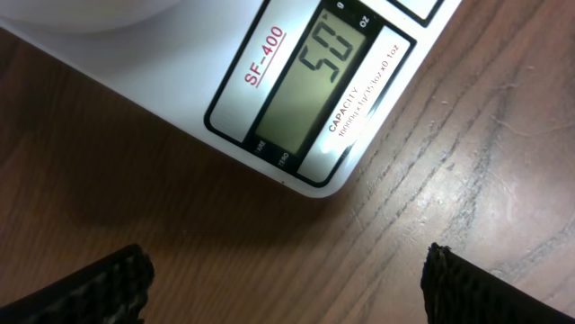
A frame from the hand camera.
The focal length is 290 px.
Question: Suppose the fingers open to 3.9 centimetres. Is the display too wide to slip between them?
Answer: no

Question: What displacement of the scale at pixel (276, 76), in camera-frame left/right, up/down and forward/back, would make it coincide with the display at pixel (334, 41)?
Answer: right 2.2 centimetres, then up 1.2 centimetres, then back 0.2 centimetres

